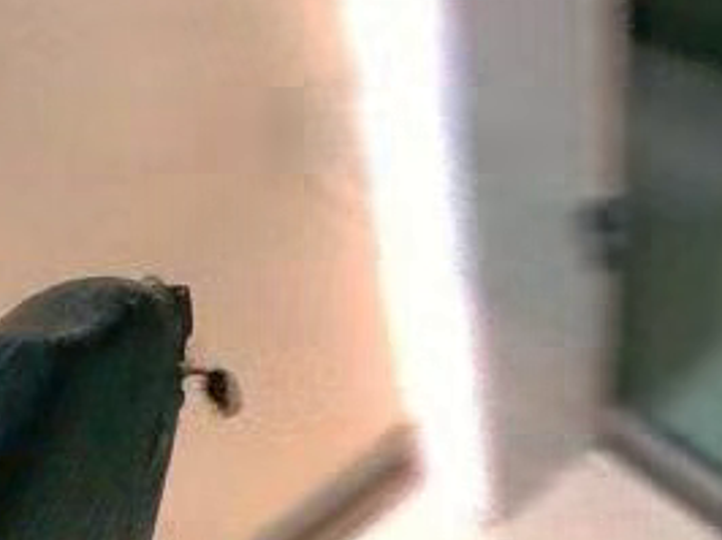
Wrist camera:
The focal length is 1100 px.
How far away does the spot at (584, 419) sit from the point where this was shot? No need to be exact.
Approximately 37 inches
For this image, is the spot at (61, 310) less than 5.7 inches away from the camera? Reply YES or NO.
YES
What's the spatial distance between the spot at (346, 39) and the spot at (484, 245)? No need to be exact.
Approximately 7 inches
